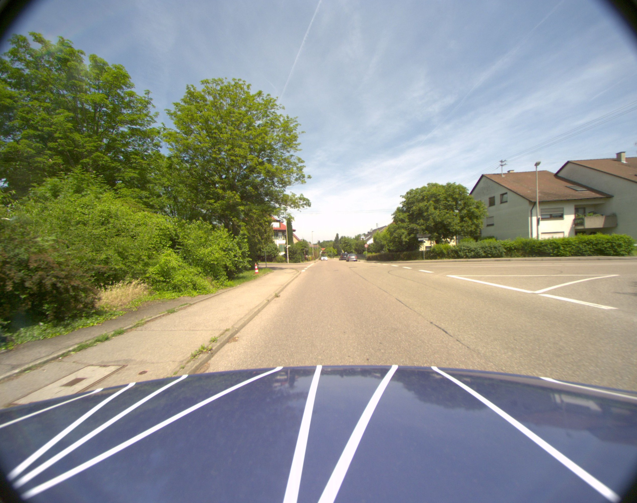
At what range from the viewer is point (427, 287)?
355 inches

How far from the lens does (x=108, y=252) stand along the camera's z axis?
6.83m

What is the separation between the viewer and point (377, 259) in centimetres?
3365

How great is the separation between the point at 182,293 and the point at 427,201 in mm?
26601

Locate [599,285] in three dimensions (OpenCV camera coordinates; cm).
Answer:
(953, 108, 763)

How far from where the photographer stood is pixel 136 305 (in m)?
6.18

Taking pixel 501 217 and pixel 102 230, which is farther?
pixel 501 217

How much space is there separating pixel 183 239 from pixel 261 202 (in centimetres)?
1251

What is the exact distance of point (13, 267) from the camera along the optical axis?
353 cm

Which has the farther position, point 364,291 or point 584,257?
point 584,257

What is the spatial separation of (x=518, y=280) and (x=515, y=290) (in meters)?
2.62

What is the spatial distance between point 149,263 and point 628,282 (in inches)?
652

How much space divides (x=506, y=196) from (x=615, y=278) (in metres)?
24.9

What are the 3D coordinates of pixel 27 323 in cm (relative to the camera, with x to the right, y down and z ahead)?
(-520, 123, 398)

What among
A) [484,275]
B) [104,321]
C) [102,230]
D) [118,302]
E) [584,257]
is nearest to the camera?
[104,321]

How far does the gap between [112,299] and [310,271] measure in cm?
1408

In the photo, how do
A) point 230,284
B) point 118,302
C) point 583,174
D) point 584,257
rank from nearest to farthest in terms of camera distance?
point 118,302 → point 230,284 → point 584,257 → point 583,174

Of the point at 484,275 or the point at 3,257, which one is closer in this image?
the point at 3,257

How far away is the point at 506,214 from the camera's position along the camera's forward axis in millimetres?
28675

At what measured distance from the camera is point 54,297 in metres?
3.99

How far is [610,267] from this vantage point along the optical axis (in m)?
12.1

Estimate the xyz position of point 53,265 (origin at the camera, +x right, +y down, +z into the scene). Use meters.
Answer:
(-4.58, 0.21, 3.86)

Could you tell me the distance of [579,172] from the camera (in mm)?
27239
